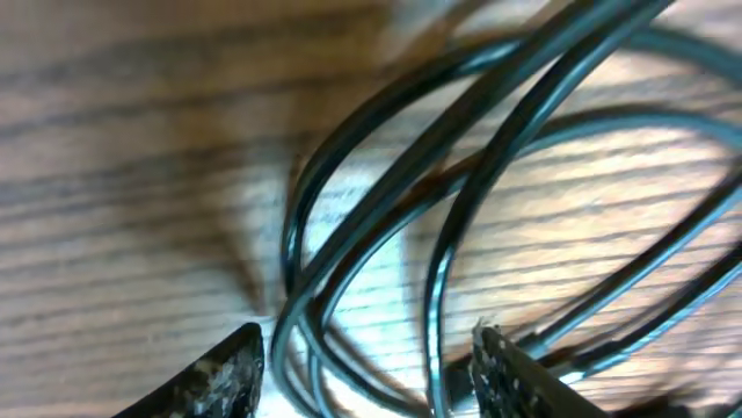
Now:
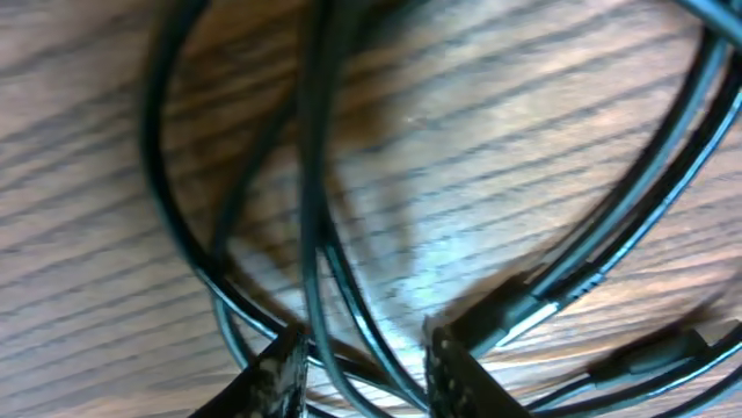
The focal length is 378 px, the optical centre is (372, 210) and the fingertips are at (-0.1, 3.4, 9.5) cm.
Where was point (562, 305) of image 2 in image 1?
[587, 375]
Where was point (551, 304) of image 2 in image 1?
[574, 373]
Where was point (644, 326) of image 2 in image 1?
[618, 397]
